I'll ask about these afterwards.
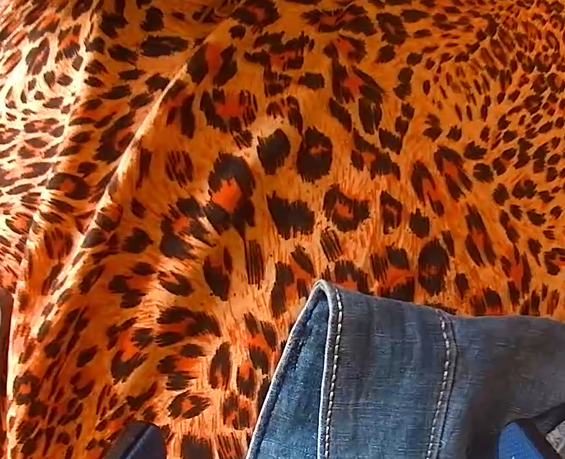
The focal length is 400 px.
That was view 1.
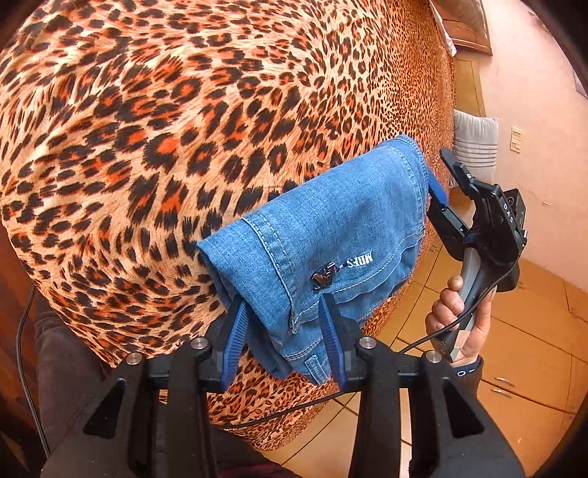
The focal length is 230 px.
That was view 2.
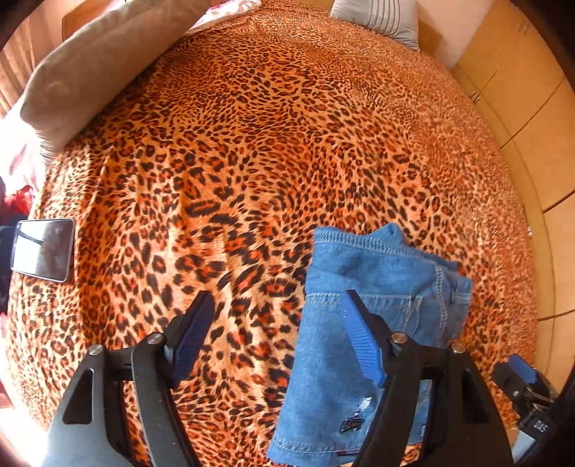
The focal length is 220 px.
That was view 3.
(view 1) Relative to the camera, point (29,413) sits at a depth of 156 mm.
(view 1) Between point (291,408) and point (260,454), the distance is 18 mm.
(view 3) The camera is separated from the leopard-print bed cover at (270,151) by 239 mm.
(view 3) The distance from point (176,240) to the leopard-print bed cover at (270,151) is 140 mm.
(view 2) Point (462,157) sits 1033 mm from the camera.
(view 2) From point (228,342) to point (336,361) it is 39 mm.
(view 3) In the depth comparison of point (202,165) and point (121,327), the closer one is point (121,327).
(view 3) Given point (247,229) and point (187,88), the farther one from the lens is point (187,88).
